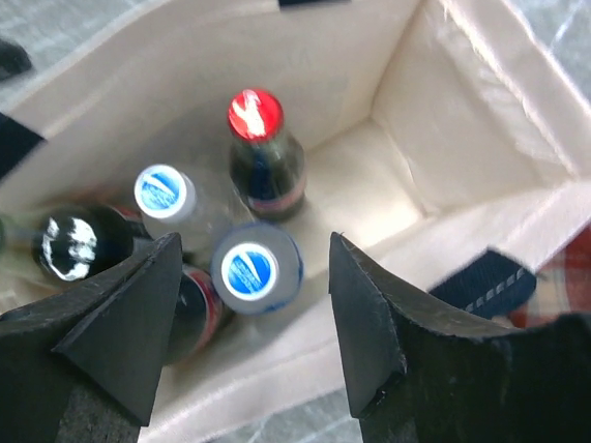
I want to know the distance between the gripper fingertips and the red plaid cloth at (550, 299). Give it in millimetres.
353 mm
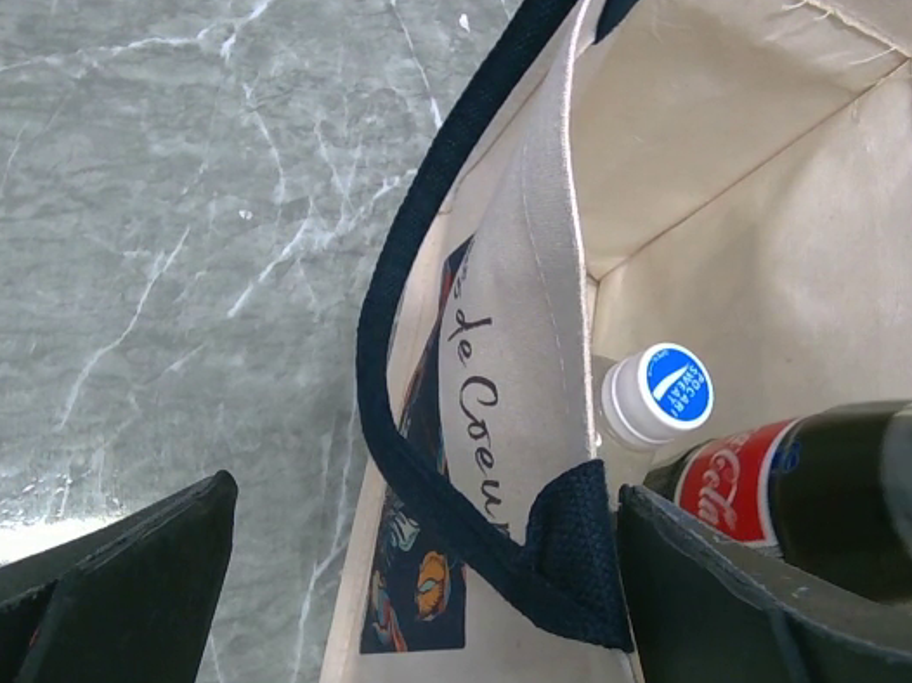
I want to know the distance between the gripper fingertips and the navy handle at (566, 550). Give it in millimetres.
33 mm
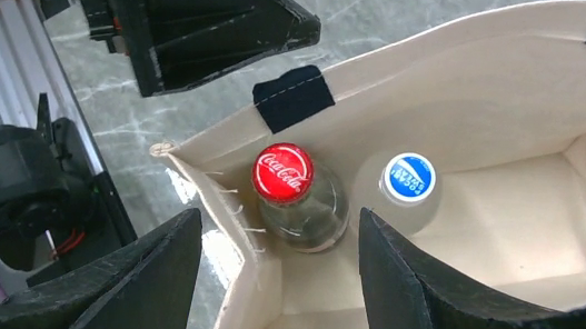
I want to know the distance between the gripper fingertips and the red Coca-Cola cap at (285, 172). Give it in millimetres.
40 mm
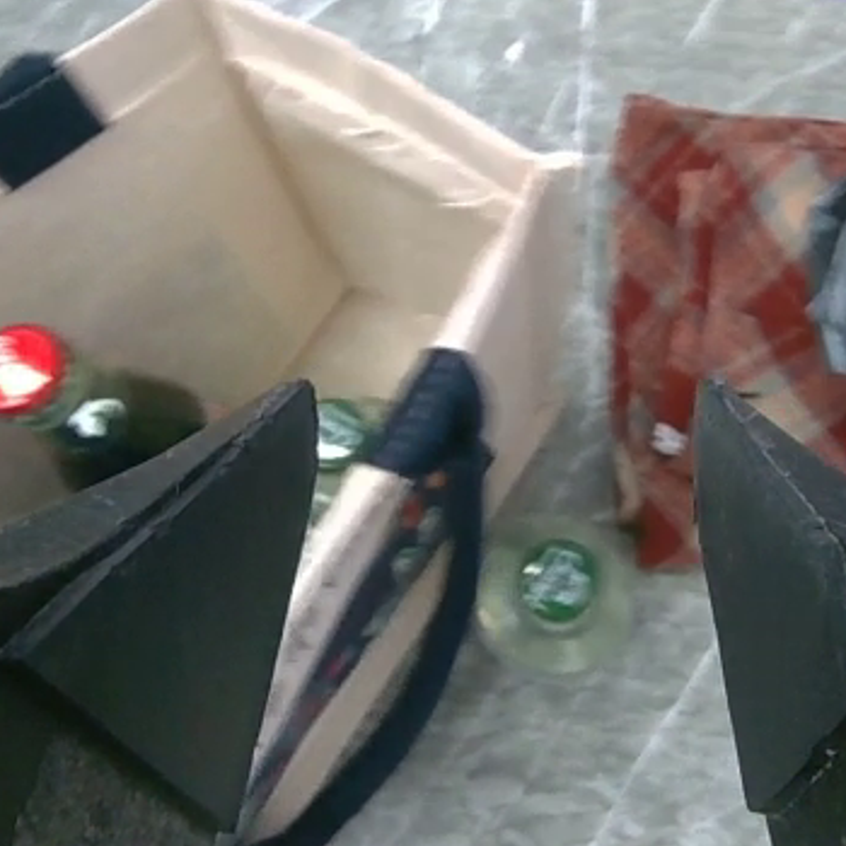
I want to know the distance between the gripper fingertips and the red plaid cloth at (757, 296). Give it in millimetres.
378 mm
